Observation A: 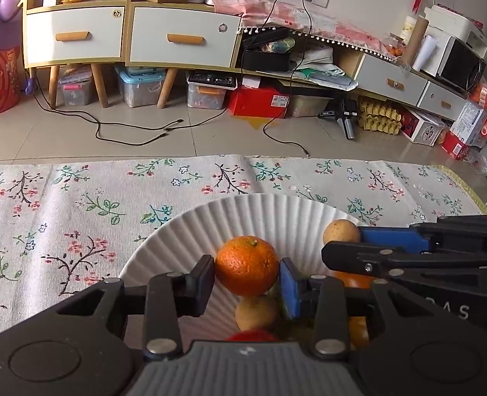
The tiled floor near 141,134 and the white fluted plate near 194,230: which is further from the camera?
tiled floor
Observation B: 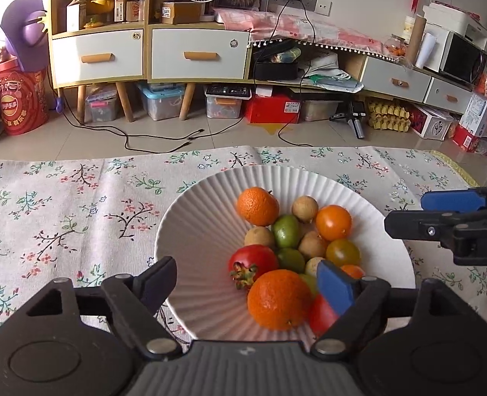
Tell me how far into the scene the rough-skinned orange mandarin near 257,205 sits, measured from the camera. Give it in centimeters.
23.7
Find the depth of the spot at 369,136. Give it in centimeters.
128.3
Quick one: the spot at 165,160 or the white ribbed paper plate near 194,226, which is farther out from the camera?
spot at 165,160
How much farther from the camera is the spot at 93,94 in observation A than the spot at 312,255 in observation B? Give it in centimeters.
71.1
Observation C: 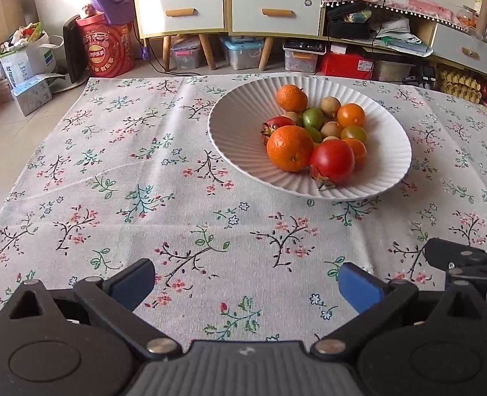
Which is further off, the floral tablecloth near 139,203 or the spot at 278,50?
spot at 278,50
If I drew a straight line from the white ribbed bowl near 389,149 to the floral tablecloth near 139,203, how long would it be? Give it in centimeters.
25.8
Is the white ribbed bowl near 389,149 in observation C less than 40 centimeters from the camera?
yes
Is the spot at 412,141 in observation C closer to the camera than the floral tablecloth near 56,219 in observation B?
no
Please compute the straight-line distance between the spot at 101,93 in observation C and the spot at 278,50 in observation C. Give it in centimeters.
97.7
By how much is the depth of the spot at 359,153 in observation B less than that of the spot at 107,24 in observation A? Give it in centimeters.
30.4
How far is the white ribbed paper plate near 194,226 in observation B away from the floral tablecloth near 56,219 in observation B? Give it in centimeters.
15.4
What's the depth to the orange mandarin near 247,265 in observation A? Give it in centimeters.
14.1
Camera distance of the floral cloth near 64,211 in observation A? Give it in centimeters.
19.8
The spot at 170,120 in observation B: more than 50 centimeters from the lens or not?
yes
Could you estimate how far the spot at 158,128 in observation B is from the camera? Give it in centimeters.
108.6
